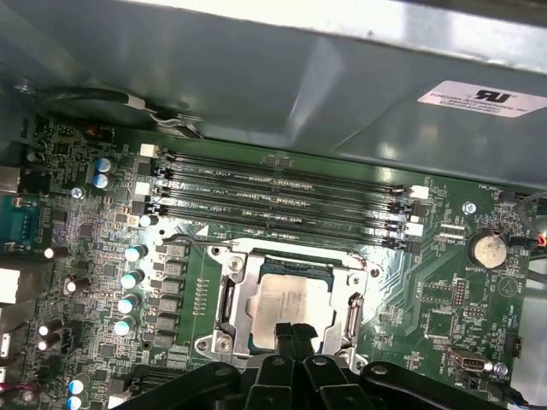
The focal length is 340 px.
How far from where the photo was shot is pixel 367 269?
7.78 inches

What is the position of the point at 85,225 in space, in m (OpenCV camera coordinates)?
(-0.105, 0.009, 0.191)

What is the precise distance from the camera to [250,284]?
19.0 centimetres

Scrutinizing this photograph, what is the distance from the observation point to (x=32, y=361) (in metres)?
0.189

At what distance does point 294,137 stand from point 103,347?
159 mm

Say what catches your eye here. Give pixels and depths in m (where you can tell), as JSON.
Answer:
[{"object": "cpu cover", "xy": [232, 299], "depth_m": 0.191}, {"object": "thin wire lever", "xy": [183, 237]}]

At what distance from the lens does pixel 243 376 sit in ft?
0.357

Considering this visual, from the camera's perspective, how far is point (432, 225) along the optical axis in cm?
20.2

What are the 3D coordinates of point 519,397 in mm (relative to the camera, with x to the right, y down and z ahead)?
(142, 108, 192)

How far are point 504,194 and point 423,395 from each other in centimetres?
16.0

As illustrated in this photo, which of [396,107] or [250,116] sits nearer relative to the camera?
[396,107]

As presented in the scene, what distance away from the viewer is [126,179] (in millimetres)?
192

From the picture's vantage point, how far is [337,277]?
0.193 metres

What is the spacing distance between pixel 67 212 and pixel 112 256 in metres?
0.036

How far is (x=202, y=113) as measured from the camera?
0.159m

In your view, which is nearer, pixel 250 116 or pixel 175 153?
pixel 250 116

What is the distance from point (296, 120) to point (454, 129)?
0.194 ft

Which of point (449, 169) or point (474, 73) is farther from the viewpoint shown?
point (449, 169)
